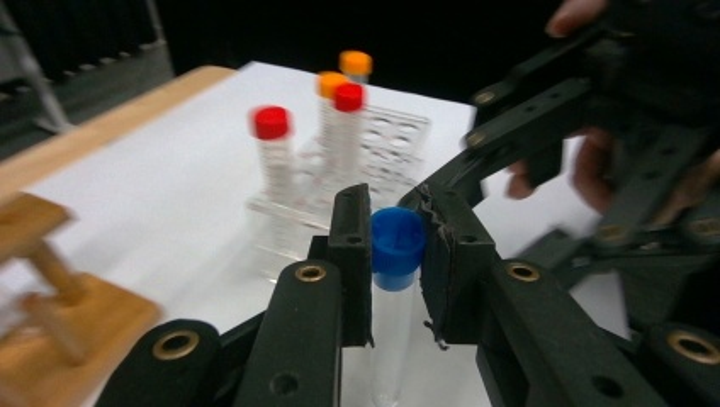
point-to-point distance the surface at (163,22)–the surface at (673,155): 59.8 in
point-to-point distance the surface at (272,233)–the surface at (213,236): 3.3 in
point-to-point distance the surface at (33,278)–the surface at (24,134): 68.4 in
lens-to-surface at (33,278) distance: 10.2 in
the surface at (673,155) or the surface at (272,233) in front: The surface at (673,155)
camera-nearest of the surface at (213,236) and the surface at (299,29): The surface at (213,236)
